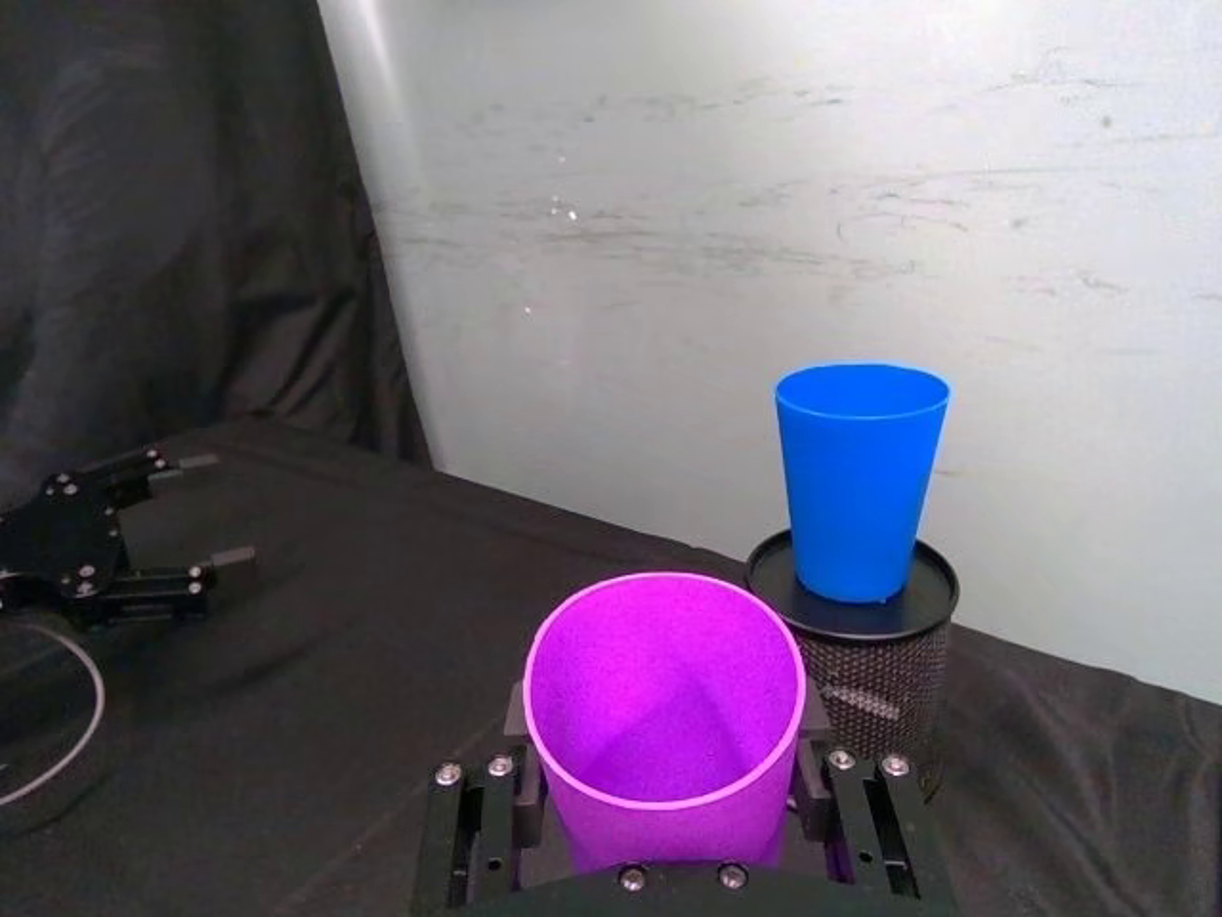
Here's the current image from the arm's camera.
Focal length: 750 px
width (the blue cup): 0.050 metres
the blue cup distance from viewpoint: 0.257 metres
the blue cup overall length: 0.101 metres
